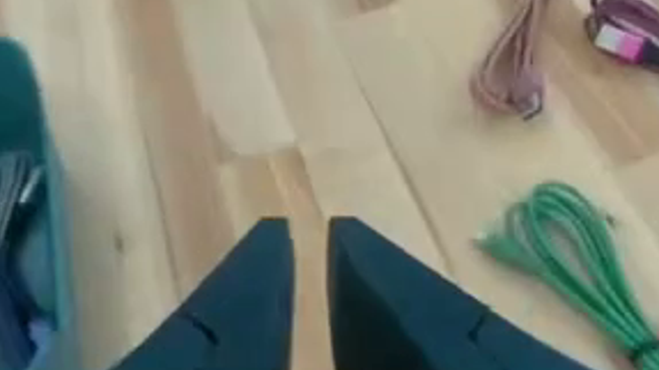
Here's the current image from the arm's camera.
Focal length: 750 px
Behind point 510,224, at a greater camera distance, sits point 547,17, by eight centimetres.
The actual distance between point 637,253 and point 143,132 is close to twenty-six centimetres.
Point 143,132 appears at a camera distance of forty-two centimetres.
